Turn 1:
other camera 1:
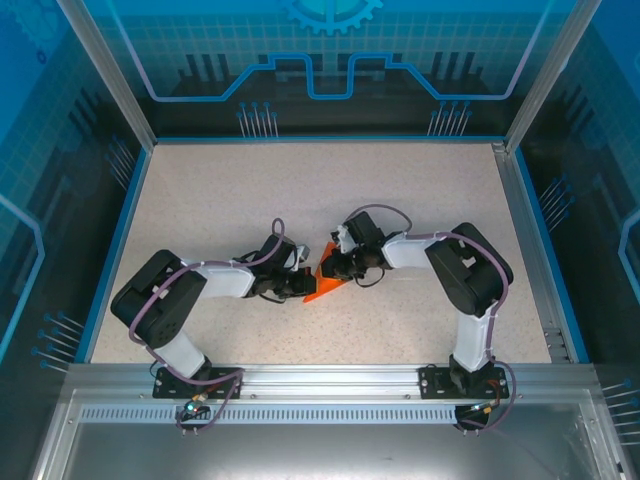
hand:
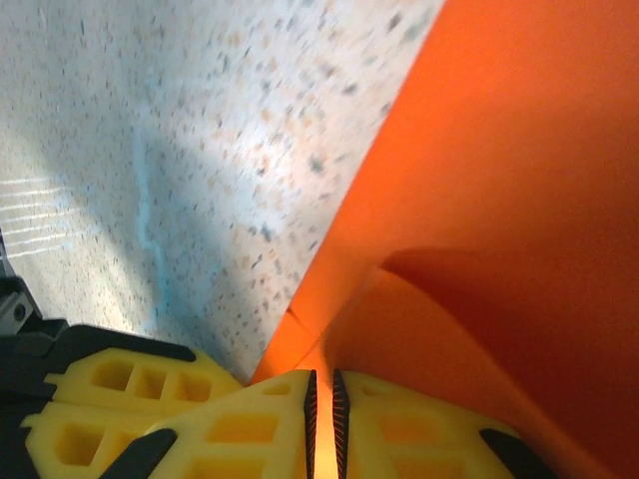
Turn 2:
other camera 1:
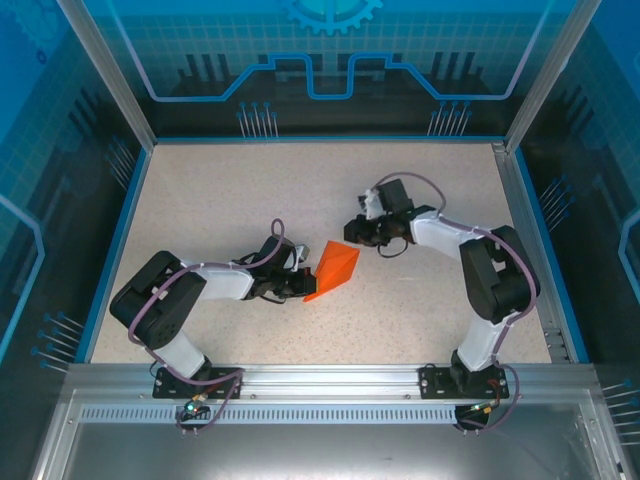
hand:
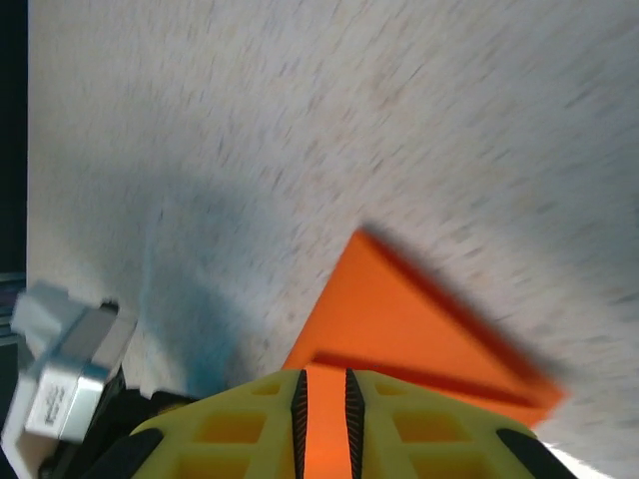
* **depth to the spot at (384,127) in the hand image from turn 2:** 0.157m.
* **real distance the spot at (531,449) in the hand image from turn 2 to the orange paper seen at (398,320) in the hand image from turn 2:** 0.097m.
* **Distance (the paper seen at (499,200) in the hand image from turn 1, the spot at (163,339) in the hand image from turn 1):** 0.160m.
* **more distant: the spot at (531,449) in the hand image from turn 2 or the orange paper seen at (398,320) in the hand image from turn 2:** The orange paper seen at (398,320) in the hand image from turn 2.
